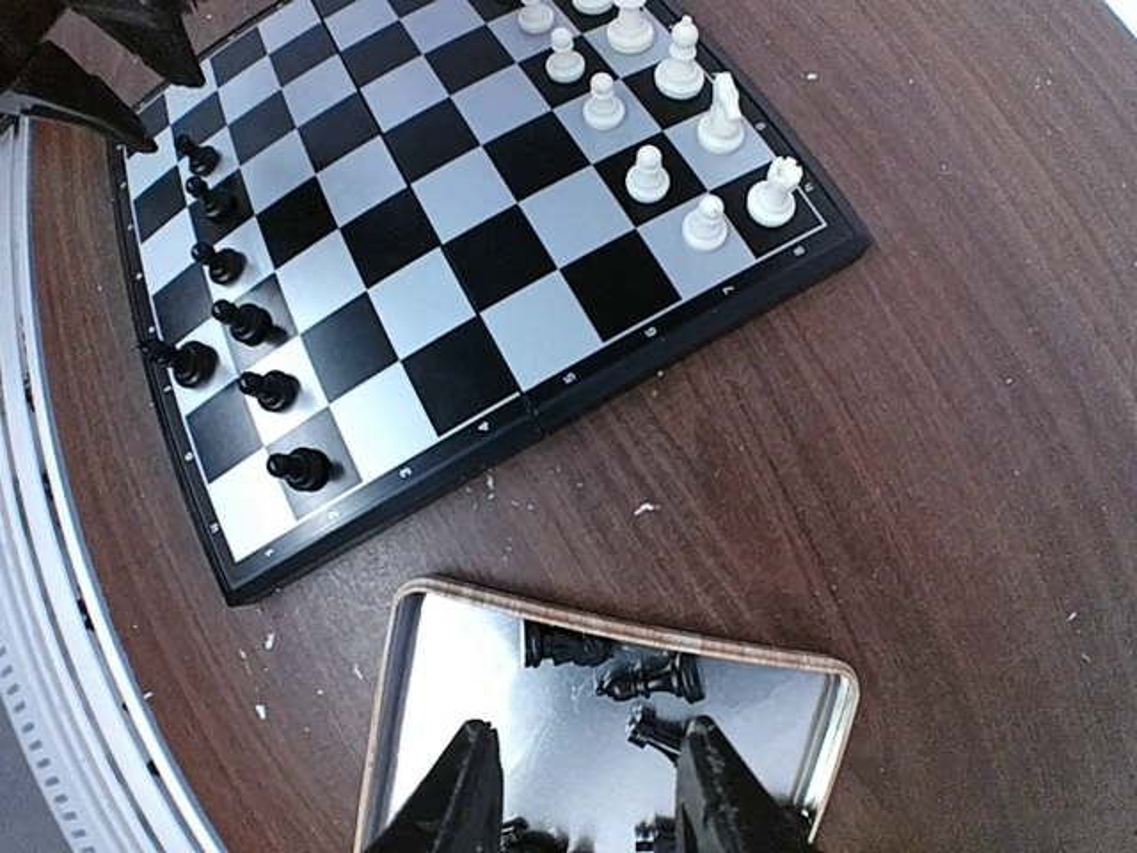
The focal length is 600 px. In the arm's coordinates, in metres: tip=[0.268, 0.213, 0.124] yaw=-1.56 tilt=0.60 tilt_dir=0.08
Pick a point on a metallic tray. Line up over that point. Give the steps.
Metallic tray: pixel (784, 706)
Where the gripper would land: (603, 641)
Error right in the image ≈ 0.066 m
Error up in the image ≈ -0.031 m
Image right, in the arm's axes = (cos(yaw), sin(yaw)) = (cos(-1.56), sin(-1.56)) = (0.011, -1.000)
Image up, in the arm's axes = (-sin(yaw), cos(yaw)) = (1.000, 0.011)
Move = error right * image right + error up * image up = 0.066 * (0.011, -1.000) + (-0.031) * (1.000, 0.011) = (-0.030, -0.066) m
Goal = tip + move = (0.268, 0.213) + (-0.030, -0.066) = (0.238, 0.147) m
Length of the move = sqrt((-0.030)^2 + (-0.066)^2) = 0.072 m
Lined up before moving (within 0.02 m)? 0.072 >= 0.02, so no
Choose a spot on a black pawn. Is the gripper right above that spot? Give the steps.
Black pawn: pixel (306, 470)
Where the gripper would land: (603, 641)
Error right in the image ≈ -0.101 m
Error up in the image ≈ 0.058 m
Image right, in the arm's axes = (cos(yaw), sin(yaw)) = (cos(-1.56), sin(-1.56)) = (0.011, -1.000)
Image up, in the arm's axes = (-sin(yaw), cos(yaw)) = (1.000, 0.011)
Move = error right * image right + error up * image up = -0.101 * (0.011, -1.000) + 0.058 * (1.000, 0.011) = (0.057, 0.102) m
Goal = tip + move = (0.268, 0.213) + (0.057, 0.102) = (0.325, 0.315) m
Length of the move = sqrt(0.057^2 + 0.102^2) = 0.117 m
Lined up (within 0.02 m)? 0.117 >= 0.02, so no
